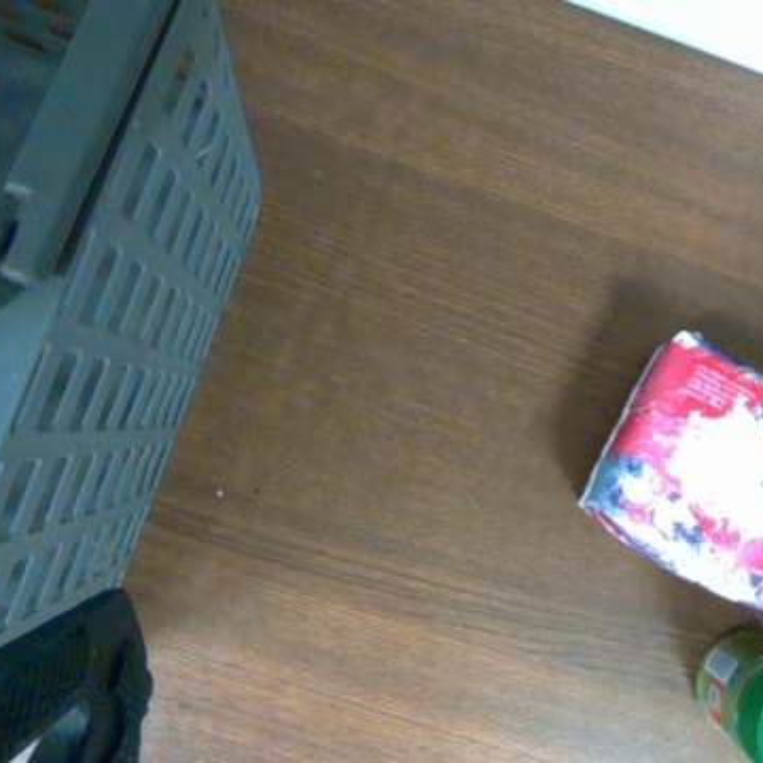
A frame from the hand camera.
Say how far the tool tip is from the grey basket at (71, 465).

I estimate 20.7 centimetres.

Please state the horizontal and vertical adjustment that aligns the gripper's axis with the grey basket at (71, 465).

You'd move 14.7 centimetres left and 6.0 centimetres down.

